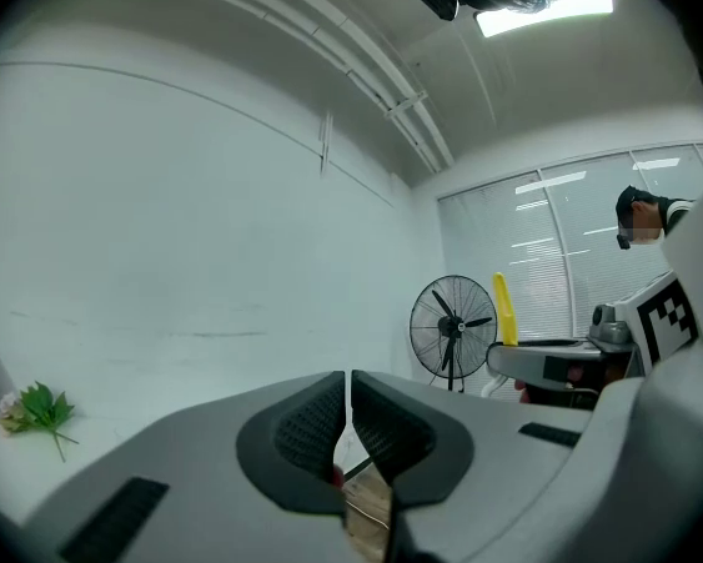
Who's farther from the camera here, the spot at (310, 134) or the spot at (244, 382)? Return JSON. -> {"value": "spot at (310, 134)"}
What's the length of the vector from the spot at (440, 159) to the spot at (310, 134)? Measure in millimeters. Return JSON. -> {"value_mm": 1542}
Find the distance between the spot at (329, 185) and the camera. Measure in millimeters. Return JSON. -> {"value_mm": 1126}
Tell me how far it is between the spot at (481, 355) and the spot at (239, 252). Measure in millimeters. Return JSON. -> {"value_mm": 1741}
